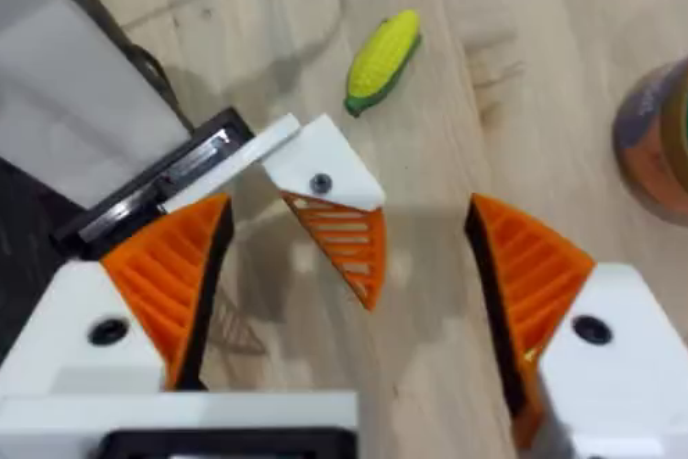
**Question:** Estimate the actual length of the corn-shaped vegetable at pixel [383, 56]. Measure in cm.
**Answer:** It's about 9.6cm long.

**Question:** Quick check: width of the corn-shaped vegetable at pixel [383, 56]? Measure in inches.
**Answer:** About 1.4in, judging by the image.

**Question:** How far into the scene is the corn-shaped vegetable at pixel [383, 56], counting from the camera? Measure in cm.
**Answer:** It's 38.9cm away.

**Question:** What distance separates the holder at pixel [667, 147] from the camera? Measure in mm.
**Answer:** That's 344mm.

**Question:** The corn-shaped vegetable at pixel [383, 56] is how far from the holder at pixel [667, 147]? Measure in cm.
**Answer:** Just about 20.8cm.

